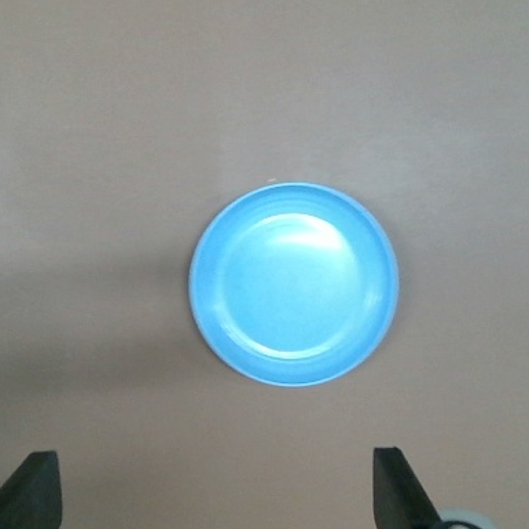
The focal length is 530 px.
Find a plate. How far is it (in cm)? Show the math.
Location: (293, 283)
Edge pixels: (188, 284), (397, 284)
Size in the image = 397 - 188 = 209 px
Actual size ≈ 20.4 cm
Depth = focal length * actual size / size in the image = 530 * 20.4 / 209 = 51.7 cm
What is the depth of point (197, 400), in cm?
54.9
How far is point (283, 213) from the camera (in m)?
0.526
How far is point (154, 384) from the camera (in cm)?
54.9
